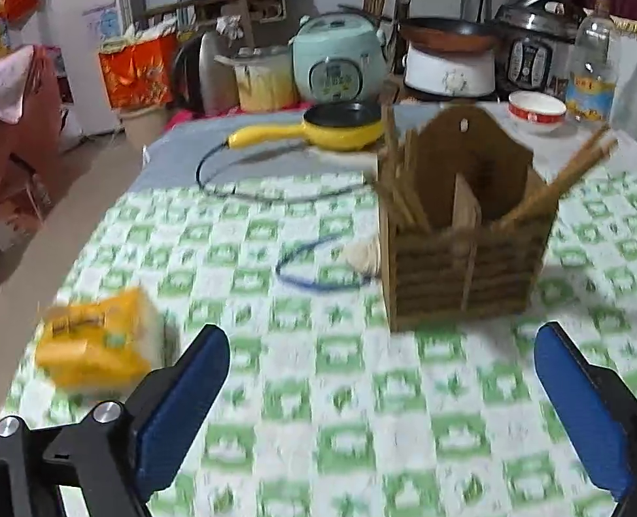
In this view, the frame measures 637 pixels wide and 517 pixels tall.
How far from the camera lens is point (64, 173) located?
1.951 meters

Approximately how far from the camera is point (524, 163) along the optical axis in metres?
0.318

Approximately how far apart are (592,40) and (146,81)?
1.795 m

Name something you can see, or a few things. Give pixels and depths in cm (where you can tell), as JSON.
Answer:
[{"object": "blue cord", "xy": [320, 286]}, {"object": "green-checked tablecloth", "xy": [382, 426], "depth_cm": 30.4}, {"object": "yellow pan", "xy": [329, 122], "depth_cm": 66.9}, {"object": "brown wooden utensil holder", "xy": [465, 231], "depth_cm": 29.8}, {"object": "yellow tissue pack", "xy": [97, 338], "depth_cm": 31.6}]

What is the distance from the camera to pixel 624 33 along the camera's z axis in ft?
2.107

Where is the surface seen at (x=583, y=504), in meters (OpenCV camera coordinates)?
(0.187, 0.197, 0.214)

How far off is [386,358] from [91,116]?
8.506ft

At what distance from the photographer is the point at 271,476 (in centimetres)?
28.1

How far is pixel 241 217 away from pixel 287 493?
1.192ft

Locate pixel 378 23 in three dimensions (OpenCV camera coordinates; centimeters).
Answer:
(12.7, -55.1, 82.4)

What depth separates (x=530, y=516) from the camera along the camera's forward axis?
0.729 feet

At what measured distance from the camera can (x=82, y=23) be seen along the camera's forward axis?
1767 mm

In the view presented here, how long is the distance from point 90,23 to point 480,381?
2.530 meters

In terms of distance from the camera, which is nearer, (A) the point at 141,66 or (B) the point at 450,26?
(B) the point at 450,26

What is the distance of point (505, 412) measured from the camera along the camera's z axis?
0.292 metres

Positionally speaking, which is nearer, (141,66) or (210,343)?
(210,343)

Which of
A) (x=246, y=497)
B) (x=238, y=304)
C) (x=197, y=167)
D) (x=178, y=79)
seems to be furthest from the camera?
(x=178, y=79)

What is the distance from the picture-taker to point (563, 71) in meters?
0.732
